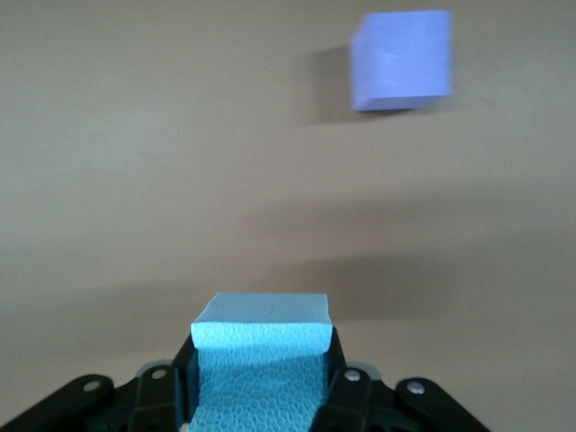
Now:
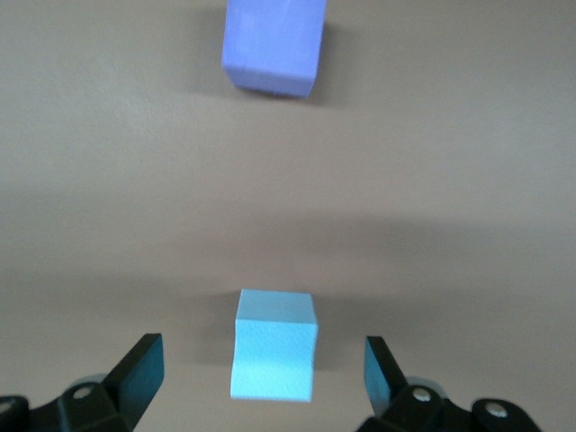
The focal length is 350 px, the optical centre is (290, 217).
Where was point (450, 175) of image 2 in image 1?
[550, 151]
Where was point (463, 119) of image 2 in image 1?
[553, 99]
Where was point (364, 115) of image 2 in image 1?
[467, 114]
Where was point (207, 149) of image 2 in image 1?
[339, 170]
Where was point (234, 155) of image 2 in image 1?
[362, 170]
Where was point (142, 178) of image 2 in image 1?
[287, 205]
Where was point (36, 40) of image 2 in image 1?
[184, 107]
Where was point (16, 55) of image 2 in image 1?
[170, 123]
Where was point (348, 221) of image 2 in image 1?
[467, 208]
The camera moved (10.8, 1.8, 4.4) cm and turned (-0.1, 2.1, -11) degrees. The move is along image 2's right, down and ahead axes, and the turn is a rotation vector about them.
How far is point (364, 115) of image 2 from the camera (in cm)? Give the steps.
In image 1: (467, 114)
Lens distortion: small
Without the rotation = (467, 114) rotated by (0.1, -2.1, 11) degrees = (467, 149)
Shift in x = 467 − 364 = 103 px
Pixels from centre = 467 − 290 = 177 px
Depth = (focal length × move right − pixels from centre × move ahead) / shift = (350 × 10.8 − 177 × 4.4) / 103 = (3780 − 778.8) / 103 = 3001.2 / 103 = 29.1 cm
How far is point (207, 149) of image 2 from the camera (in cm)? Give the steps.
In image 1: (339, 170)
Lens distortion: small
Without the rotation = (339, 170) rotated by (0.1, -2.1, 11) degrees = (334, 179)
Shift in x = 334 − 207 = 127 px
Pixels from centre = 334 − 290 = 44 px
Depth = (focal length × move right − pixels from centre × move ahead) / shift = (350 × 10.8 − 44 × 4.4) / 127 = (3780 − 193.6) / 127 = 3586.4 / 127 = 28.2 cm
